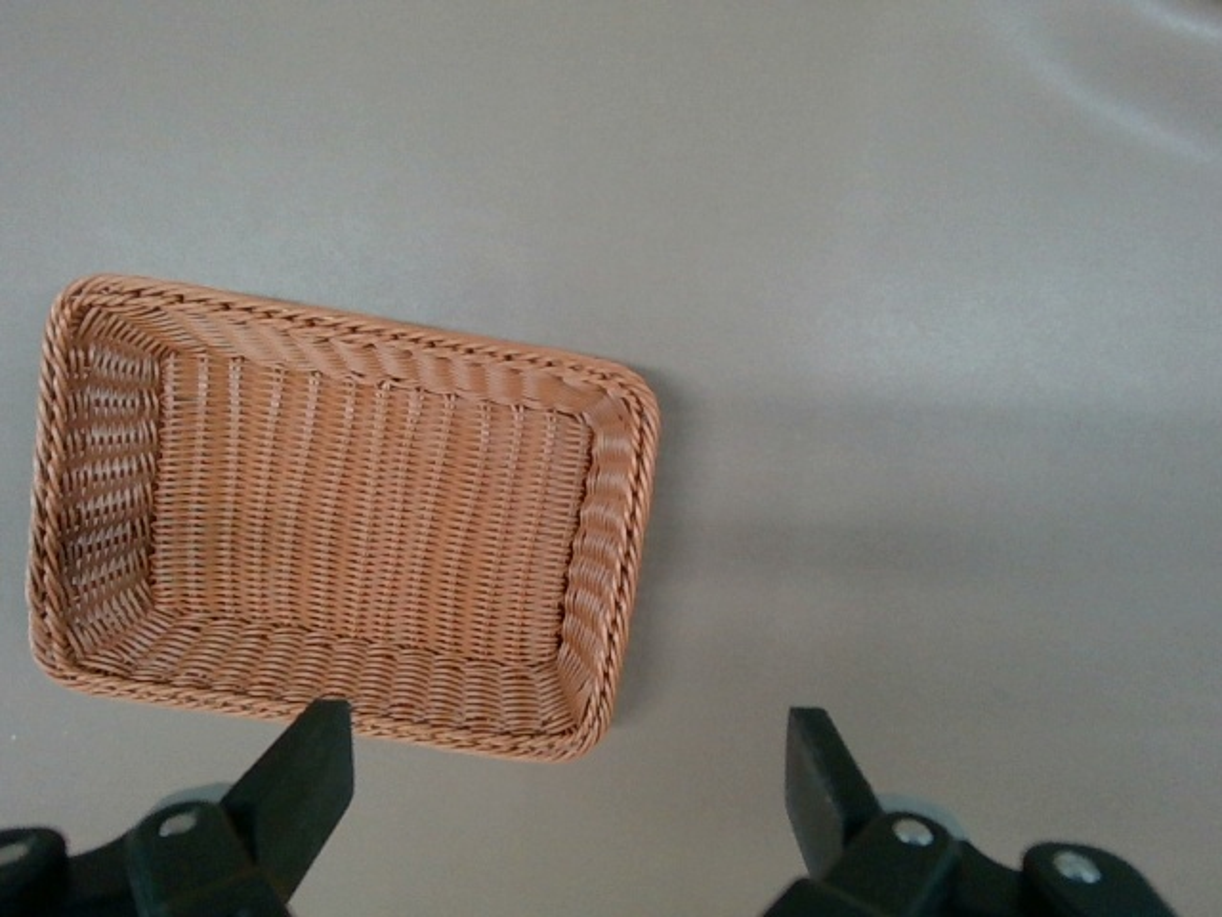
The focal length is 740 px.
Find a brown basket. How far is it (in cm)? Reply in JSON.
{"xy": [621, 497], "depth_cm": 44.2}
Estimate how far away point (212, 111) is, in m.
0.45
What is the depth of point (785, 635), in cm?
51.2
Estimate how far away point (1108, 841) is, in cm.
54.7
